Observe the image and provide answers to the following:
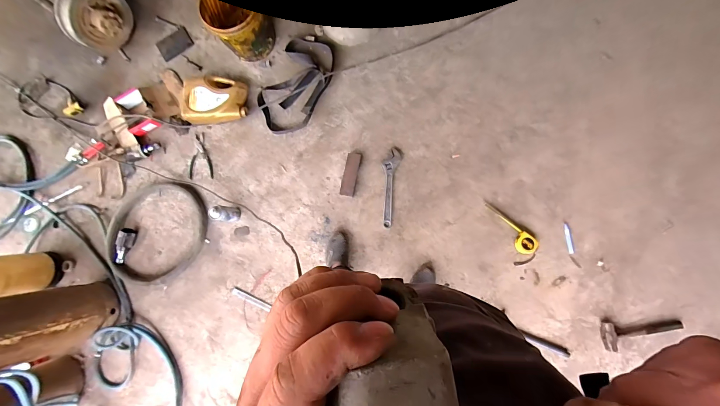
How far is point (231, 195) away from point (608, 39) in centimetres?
183.2

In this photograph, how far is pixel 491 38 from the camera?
4.706 ft

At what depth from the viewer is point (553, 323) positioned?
1.305m

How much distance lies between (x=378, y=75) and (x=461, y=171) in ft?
1.985

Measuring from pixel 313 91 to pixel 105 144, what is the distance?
3.614 ft

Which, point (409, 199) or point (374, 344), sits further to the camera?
point (409, 199)

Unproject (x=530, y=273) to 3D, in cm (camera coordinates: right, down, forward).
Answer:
(73.2, 30.2, 133.1)

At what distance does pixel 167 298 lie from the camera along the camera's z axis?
1.460m

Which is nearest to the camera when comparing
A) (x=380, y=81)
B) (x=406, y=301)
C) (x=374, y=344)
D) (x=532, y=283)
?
(x=374, y=344)

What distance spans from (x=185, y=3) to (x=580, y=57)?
198.9 centimetres

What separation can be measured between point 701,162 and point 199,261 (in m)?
2.240

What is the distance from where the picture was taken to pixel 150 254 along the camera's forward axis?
1.498 meters

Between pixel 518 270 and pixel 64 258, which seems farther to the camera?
pixel 64 258

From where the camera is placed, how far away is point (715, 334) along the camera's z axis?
1212 mm

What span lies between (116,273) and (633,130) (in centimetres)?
245.1

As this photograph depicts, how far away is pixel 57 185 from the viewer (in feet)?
5.337

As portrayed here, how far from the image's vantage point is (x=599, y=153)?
140.7cm

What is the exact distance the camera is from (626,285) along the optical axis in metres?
1.286

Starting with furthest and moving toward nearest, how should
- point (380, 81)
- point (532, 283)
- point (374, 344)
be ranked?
point (380, 81), point (532, 283), point (374, 344)

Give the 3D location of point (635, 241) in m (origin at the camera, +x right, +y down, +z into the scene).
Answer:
(1.153, 0.160, 1.294)

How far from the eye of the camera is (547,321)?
1.311 metres

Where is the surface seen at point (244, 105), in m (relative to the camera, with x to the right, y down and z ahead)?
(-0.558, -0.468, 1.488)

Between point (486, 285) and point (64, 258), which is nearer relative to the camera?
point (486, 285)
